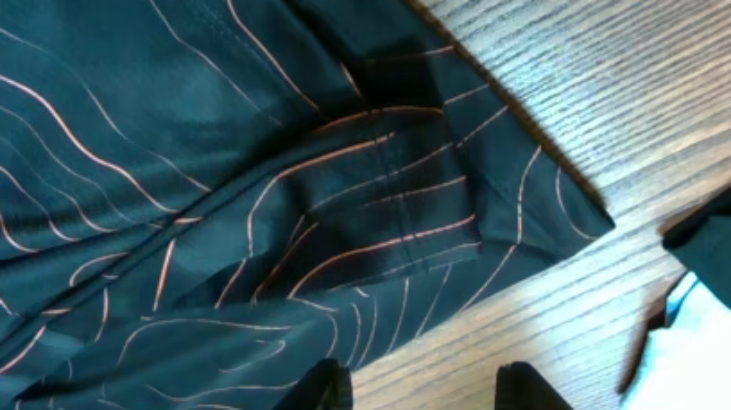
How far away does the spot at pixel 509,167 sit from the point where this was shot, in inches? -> The depth is 6.5 inches.
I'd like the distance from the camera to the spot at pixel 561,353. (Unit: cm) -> Maybe 24.0 centimeters.
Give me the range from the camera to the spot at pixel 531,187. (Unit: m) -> That's 0.168 meters.
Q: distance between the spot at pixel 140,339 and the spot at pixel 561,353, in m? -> About 0.164 meters apart.
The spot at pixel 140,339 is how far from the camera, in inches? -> I'd estimate 8.6 inches.
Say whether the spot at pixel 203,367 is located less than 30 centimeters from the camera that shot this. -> Yes.
